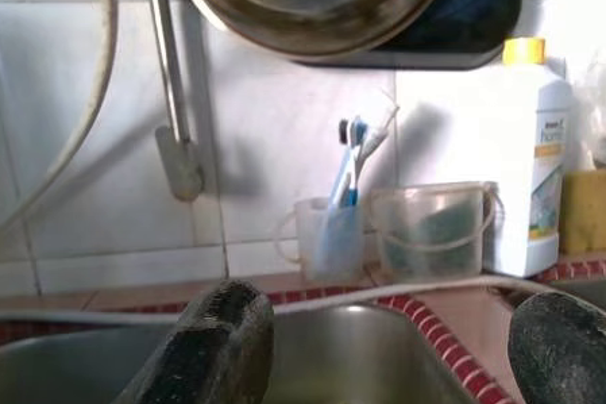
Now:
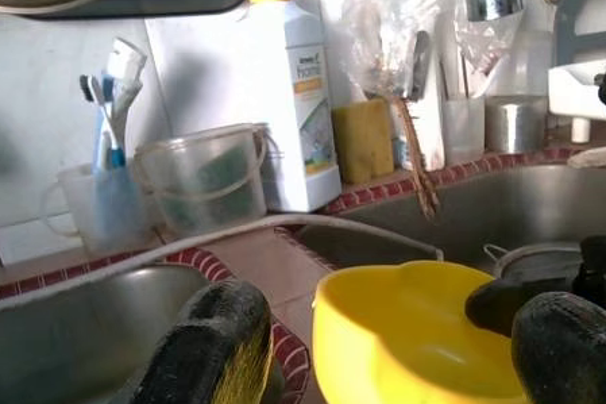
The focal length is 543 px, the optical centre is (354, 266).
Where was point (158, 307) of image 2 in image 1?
[359, 344]
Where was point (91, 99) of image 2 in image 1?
[344, 141]
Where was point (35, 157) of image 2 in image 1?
[277, 185]
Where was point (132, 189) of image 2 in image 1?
[357, 228]
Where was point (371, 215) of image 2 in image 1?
[584, 290]
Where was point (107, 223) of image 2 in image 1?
[328, 256]
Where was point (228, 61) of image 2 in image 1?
[464, 117]
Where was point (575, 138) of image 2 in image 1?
out of view
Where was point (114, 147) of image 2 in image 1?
[351, 188]
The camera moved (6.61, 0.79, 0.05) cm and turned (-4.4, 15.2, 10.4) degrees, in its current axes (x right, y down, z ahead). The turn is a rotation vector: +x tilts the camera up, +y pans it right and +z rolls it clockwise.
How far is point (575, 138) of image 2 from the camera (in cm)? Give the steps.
In image 1: out of view, so can't triangulate
Depth ≈ 73.6 cm
